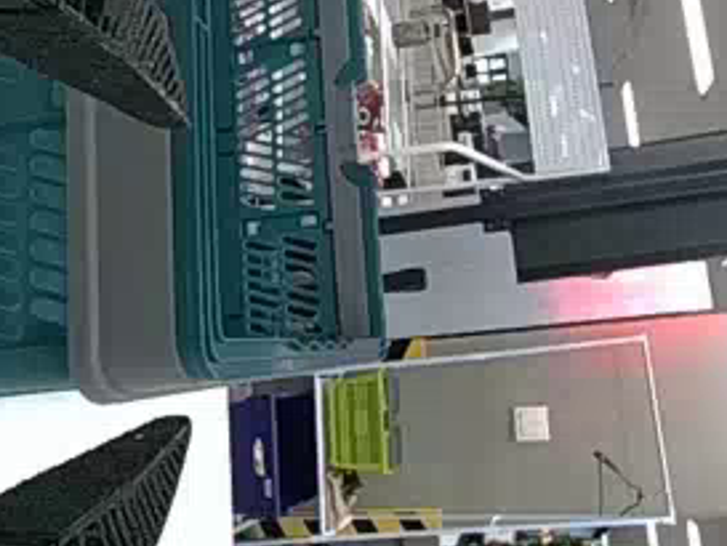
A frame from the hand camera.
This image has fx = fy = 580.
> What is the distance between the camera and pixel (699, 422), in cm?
Pixel (699, 422) sits about 194.7 centimetres away.
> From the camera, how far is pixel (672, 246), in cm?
Roughly 144.9 centimetres.
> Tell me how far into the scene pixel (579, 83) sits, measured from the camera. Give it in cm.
I'd estimate 152.8 centimetres.
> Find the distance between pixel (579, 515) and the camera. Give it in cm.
Estimated at 194.4 centimetres.
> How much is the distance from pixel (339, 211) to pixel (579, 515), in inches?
I'd say 72.5 inches.
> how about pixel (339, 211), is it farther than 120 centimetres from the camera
No.
